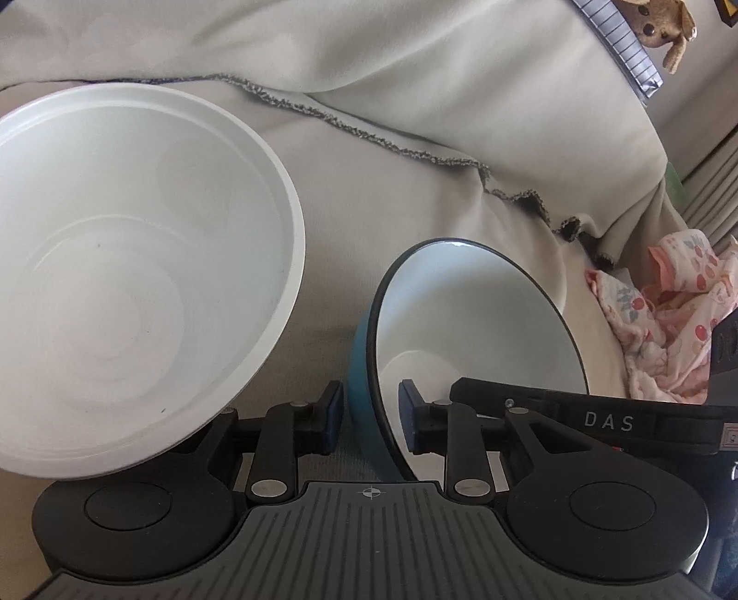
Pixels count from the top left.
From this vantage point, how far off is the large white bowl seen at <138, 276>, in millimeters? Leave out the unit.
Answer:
143
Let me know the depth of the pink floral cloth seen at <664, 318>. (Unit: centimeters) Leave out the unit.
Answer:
42.8
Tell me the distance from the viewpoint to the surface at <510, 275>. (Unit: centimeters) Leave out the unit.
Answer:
17.1
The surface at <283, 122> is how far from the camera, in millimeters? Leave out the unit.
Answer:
256
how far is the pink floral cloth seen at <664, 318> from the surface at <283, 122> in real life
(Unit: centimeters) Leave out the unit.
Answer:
62.6
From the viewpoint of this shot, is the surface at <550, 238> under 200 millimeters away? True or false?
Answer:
false
